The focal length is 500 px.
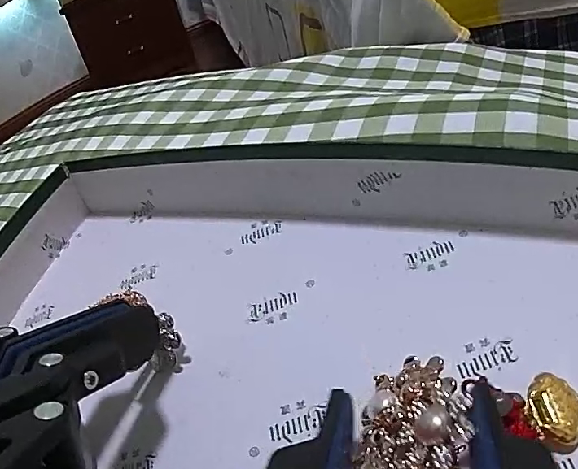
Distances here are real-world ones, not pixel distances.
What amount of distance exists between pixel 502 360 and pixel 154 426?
0.378 ft

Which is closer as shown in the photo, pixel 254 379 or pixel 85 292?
pixel 254 379

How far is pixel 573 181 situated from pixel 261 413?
5.06 inches

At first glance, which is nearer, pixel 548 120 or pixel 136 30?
pixel 548 120

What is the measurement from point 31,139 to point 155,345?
14.19 inches

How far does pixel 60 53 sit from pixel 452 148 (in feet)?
8.112

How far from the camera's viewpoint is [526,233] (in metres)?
0.167

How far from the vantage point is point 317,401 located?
0.476ft

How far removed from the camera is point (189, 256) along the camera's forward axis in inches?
8.45

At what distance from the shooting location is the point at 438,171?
170mm

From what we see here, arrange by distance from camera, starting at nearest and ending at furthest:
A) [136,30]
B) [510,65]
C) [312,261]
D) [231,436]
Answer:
1. [231,436]
2. [312,261]
3. [510,65]
4. [136,30]

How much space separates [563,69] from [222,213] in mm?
250

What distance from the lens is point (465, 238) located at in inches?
6.88

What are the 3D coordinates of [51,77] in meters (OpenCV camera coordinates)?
(-1.214, -0.781, 2.204)

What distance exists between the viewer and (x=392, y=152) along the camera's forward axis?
0.175 m

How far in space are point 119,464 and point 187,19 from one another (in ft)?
7.395

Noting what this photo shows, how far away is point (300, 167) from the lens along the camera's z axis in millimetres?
195

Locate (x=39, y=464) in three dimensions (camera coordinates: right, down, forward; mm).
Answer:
(-51, 42, 81)

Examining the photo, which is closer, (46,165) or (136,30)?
(46,165)

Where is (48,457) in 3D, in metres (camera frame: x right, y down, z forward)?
(-0.052, 0.042, 0.086)

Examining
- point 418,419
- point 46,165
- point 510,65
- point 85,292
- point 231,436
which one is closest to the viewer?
point 418,419

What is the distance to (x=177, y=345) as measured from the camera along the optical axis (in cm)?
17.5

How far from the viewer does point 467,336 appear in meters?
0.144
